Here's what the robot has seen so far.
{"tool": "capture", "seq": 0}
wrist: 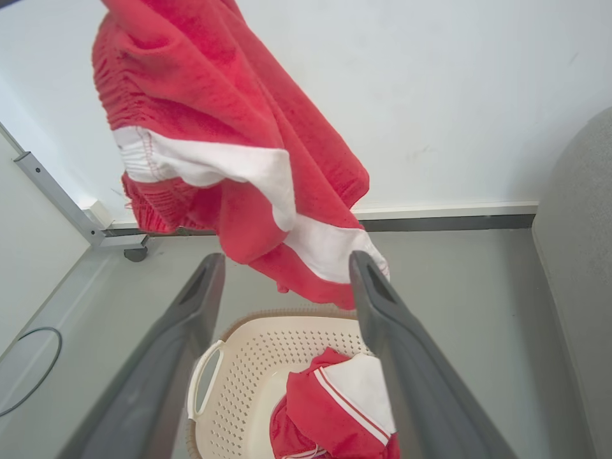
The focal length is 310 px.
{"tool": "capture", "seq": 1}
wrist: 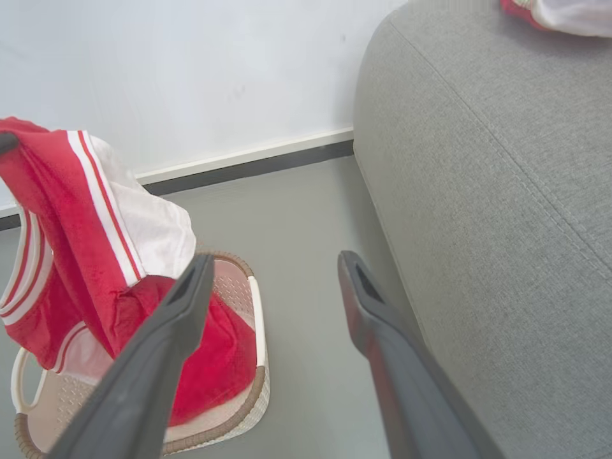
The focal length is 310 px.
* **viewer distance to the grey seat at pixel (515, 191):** 9.3 inches.
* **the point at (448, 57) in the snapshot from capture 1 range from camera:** 13.1 inches.
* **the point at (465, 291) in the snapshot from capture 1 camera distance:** 10.5 inches.
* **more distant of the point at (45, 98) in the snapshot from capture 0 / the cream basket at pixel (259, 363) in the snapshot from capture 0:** The point at (45, 98) in the snapshot from capture 0.
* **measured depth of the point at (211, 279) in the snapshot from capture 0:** 4.0 inches.
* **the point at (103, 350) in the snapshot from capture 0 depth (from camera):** 29.0 inches.
